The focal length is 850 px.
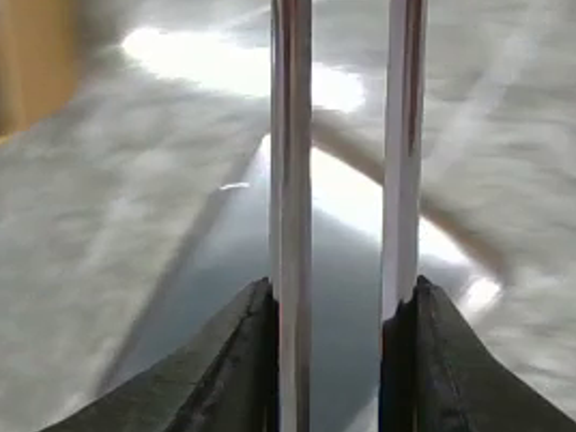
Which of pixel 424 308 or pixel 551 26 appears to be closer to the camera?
pixel 424 308

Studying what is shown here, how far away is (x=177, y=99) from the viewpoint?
0.361 m

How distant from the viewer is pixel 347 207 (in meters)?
0.358

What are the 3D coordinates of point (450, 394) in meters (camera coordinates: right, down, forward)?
(0.018, 0.020, 0.093)

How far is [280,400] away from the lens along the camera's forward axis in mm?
137

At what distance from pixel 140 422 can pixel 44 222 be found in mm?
336

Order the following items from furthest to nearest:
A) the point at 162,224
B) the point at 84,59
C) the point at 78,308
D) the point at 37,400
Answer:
1. the point at 37,400
2. the point at 78,308
3. the point at 162,224
4. the point at 84,59

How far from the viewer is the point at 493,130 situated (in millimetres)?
327

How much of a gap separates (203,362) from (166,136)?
10.69 inches

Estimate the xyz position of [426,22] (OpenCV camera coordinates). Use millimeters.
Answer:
(53, -73, 316)

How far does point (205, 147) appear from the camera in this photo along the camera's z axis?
0.367 m

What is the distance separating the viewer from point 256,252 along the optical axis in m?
0.382

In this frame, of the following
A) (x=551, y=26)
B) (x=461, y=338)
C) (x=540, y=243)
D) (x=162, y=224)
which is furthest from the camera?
(x=162, y=224)

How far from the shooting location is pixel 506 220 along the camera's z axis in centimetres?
34.1

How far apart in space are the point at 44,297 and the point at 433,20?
23.7cm

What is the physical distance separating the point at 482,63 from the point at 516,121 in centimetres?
2.7

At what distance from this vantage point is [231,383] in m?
0.104

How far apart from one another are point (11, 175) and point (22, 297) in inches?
2.62

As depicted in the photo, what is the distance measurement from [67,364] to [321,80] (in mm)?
208

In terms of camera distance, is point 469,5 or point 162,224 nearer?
point 469,5

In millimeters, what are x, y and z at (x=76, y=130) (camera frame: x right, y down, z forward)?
(-92, -38, 381)

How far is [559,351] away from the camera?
14.20 inches

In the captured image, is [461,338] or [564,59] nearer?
[461,338]
